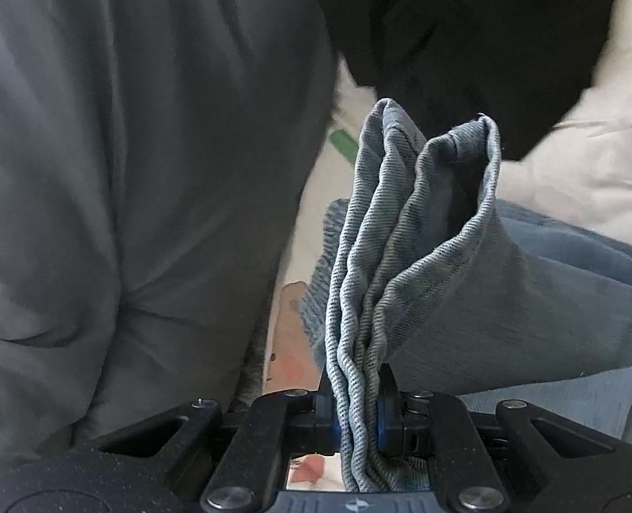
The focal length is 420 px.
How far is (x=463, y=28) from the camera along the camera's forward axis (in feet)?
0.99

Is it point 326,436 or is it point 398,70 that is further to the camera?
point 398,70

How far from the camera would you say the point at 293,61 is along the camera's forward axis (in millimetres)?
385

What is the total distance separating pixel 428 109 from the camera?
0.36 meters

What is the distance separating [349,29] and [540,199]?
0.23 meters

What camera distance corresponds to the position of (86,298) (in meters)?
0.41

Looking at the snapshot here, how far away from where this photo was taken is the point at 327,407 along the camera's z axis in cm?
9.3

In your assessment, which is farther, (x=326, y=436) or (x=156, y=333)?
(x=156, y=333)

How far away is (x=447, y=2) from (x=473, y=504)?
36.0 centimetres

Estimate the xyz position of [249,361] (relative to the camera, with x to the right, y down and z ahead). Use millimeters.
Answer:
(-92, 142, 564)

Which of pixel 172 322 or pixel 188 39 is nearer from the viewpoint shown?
pixel 188 39

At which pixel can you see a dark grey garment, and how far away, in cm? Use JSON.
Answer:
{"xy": [105, 113], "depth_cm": 33.8}

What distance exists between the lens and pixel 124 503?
0.171 feet

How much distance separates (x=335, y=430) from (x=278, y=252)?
1.386 ft

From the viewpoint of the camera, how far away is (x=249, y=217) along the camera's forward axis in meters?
0.46

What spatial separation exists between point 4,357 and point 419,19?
54.8 centimetres

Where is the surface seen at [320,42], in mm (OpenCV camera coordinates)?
(0, -212, 383)

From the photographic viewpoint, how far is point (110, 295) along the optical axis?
1.375 feet

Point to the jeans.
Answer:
(421, 228)
